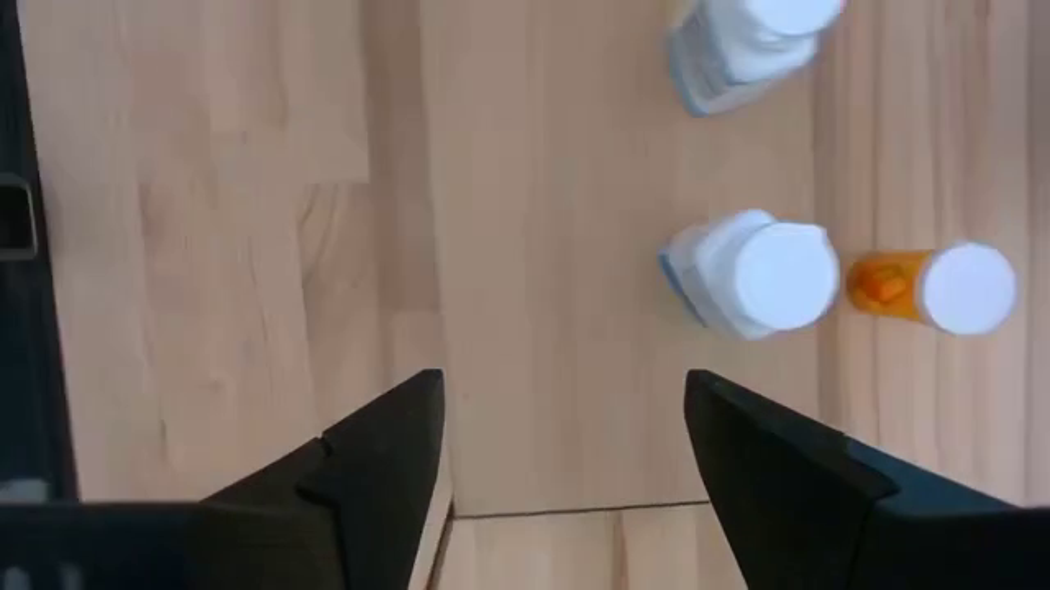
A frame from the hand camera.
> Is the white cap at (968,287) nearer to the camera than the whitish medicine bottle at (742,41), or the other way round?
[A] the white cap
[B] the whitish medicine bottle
B
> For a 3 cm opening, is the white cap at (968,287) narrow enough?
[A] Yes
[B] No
B
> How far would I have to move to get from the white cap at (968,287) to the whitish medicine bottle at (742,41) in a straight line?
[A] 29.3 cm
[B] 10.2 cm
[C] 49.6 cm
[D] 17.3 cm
D
